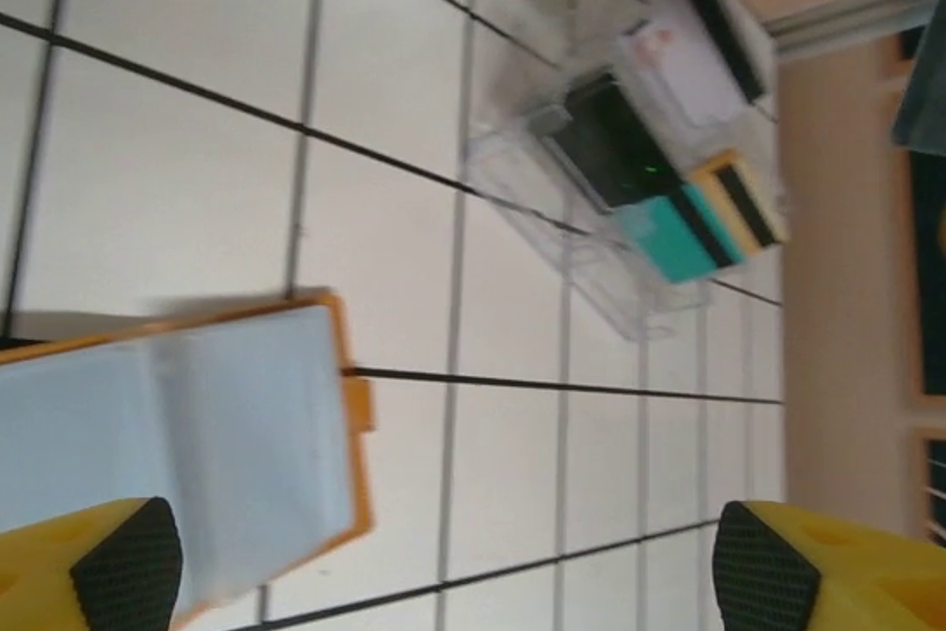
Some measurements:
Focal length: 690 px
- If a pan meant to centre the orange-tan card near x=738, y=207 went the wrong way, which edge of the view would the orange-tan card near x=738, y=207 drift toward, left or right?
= right
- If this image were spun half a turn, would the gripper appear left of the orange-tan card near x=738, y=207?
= no
